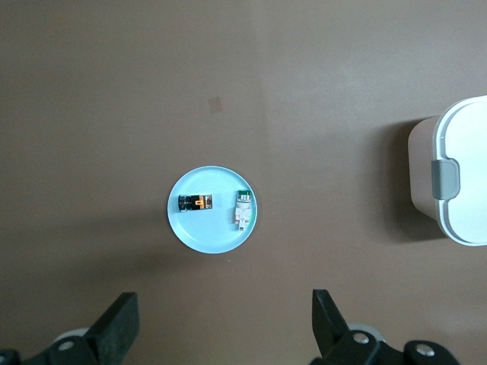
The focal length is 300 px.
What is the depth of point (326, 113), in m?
0.597
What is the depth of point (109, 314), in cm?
12.6
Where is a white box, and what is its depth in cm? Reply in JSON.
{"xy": [466, 144], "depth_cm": 45.6}
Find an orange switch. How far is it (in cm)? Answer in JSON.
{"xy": [195, 202], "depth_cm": 59.9}
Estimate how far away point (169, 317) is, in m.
0.657
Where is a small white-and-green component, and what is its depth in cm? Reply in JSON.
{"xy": [243, 207], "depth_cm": 59.2}
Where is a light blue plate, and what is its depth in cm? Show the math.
Location: (214, 233)
Edge pixels: (167, 209), (256, 209)
Size in the image = 256 - 167 = 89 px
Real size ≈ 18.5 cm
Distance = focal length * real size / size in the image = 300 * 18.5 / 89 = 62.4 cm
